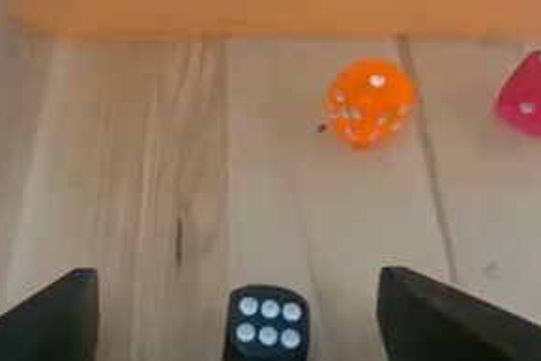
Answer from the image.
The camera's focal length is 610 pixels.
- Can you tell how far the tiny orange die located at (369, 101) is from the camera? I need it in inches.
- Close to 5.1 inches.
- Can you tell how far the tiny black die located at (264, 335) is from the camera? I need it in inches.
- Close to 4.1 inches.
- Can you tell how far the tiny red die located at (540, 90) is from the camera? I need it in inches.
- Close to 5.2 inches.
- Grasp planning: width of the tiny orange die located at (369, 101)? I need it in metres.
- It measures about 0.020 metres.
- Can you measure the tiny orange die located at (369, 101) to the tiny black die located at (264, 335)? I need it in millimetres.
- Looks like 56 millimetres.
